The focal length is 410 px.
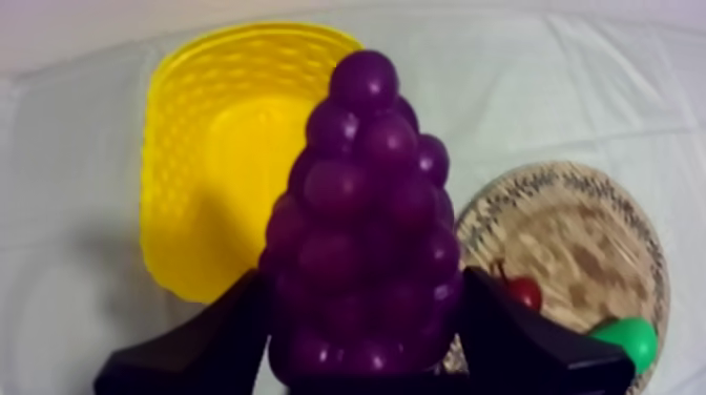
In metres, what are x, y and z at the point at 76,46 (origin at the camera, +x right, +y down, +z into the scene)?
(-0.358, -0.199, 0.408)

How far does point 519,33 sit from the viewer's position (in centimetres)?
48.4

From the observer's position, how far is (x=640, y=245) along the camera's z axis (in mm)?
412

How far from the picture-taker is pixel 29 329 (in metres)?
0.339

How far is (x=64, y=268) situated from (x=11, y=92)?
0.925 ft

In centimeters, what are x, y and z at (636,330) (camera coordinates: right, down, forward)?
(30.4, 13.9, 34.1)

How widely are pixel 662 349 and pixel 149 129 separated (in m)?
0.626

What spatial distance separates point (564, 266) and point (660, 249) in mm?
158

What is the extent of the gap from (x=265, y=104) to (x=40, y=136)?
11.87 inches

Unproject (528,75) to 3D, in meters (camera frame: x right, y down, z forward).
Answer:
(0.225, -0.161, 0.467)

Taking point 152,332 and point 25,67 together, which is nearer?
point 152,332

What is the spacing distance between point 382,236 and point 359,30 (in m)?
0.417

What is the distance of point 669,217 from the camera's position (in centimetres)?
43.6

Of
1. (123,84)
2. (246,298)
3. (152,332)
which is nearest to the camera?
(246,298)

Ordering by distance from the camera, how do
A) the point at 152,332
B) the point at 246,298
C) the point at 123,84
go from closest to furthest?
the point at 246,298
the point at 152,332
the point at 123,84

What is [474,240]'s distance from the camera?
1.310 ft

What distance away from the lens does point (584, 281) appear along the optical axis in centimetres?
40.5

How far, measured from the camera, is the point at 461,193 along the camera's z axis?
16.56 inches

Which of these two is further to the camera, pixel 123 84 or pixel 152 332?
pixel 123 84

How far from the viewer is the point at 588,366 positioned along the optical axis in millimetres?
66

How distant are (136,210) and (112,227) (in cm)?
3.3

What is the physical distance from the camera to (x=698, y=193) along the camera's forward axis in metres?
0.452

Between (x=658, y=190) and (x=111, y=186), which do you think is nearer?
(x=111, y=186)
